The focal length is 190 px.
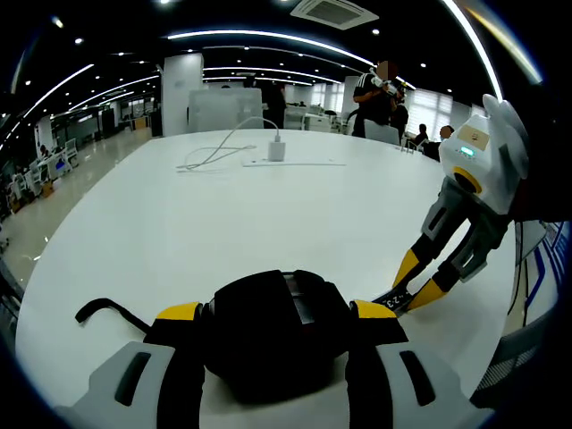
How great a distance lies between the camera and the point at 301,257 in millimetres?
214

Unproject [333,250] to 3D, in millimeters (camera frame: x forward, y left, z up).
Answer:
(229, -65, -42)

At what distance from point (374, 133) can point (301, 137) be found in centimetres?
77.4

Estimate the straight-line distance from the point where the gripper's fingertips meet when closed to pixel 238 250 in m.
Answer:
0.11

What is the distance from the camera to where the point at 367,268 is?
20.6cm

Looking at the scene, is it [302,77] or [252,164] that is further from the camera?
[302,77]

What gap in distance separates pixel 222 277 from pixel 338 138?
102.7cm

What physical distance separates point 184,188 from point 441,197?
1.318 ft

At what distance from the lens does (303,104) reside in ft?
16.34

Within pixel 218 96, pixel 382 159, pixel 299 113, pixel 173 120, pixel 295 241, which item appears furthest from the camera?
pixel 173 120

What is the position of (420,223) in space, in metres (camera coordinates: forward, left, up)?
(0.298, -0.273, -0.012)

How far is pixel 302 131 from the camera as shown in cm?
102.6

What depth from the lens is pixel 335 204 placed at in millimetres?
327

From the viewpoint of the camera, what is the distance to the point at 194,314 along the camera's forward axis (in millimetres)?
83

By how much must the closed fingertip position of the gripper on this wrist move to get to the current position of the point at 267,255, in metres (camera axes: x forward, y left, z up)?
(0.097, 0.019, 0.016)

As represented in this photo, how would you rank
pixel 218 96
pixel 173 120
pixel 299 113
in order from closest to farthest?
1. pixel 218 96
2. pixel 299 113
3. pixel 173 120

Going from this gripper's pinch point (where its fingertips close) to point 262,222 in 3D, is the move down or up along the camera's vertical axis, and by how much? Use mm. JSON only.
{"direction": "up", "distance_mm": 51}

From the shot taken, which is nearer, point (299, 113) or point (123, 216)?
point (123, 216)

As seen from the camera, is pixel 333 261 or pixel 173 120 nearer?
pixel 333 261

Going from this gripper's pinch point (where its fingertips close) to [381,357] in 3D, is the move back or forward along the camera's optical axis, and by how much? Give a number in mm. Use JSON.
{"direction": "back", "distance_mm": 66}

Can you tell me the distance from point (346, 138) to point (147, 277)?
118.8 centimetres

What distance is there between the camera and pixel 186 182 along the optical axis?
35.5cm

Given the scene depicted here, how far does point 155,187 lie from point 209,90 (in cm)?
89.9

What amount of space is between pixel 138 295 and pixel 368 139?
144.1 cm

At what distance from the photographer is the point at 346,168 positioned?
1.681 ft

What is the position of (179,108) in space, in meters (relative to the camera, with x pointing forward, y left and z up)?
(3.431, 2.409, 2.564)

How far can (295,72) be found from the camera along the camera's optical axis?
473.7 cm
